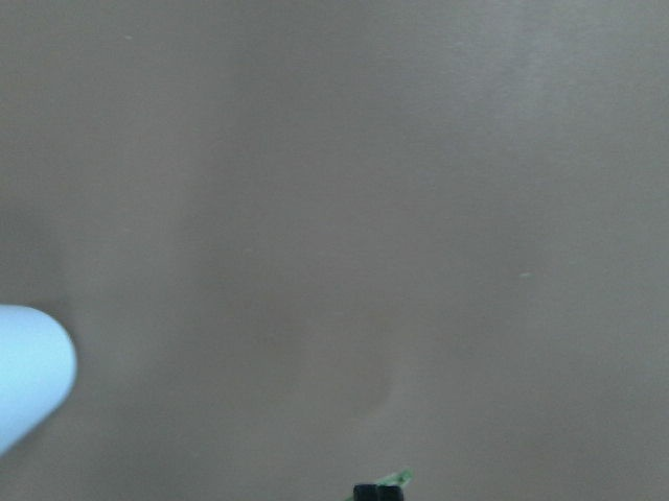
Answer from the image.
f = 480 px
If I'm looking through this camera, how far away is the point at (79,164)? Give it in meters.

~0.25 meters.

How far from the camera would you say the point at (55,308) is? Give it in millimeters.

~246 millimeters.

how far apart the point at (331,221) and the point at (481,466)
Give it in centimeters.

~15 centimeters.

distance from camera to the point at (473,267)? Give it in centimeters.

~25 centimeters.

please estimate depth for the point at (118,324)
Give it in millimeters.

~246 millimeters.

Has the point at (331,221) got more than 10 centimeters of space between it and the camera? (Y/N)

Y.

